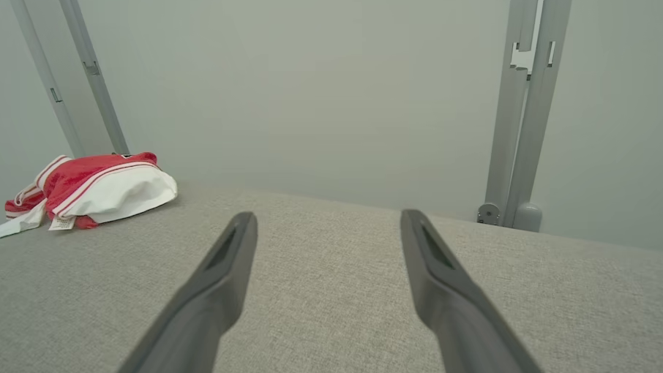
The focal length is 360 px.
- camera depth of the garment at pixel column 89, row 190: 38.1 cm
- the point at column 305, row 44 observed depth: 58.9 cm
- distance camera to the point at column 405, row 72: 54.0 cm
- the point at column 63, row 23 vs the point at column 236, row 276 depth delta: 68.5 cm
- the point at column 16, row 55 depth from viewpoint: 70.0 cm
